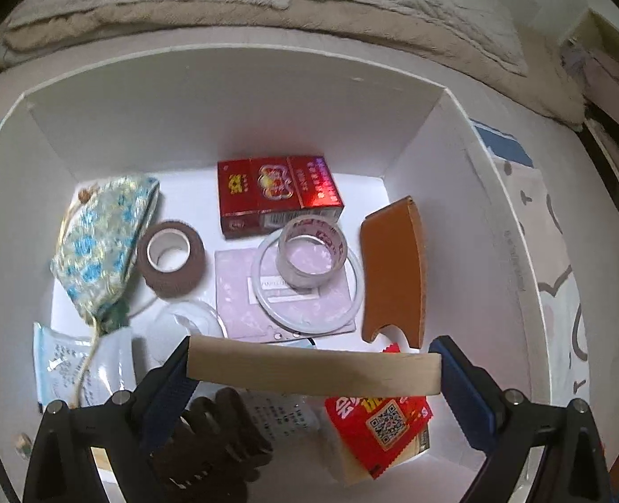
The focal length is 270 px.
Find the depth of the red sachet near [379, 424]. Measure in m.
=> about 0.131 metres
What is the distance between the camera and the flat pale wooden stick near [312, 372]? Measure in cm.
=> about 8.8 centimetres
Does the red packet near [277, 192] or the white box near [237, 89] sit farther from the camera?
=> the red packet
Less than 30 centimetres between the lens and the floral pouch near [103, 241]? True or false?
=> true
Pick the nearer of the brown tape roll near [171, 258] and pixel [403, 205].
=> the brown tape roll near [171, 258]
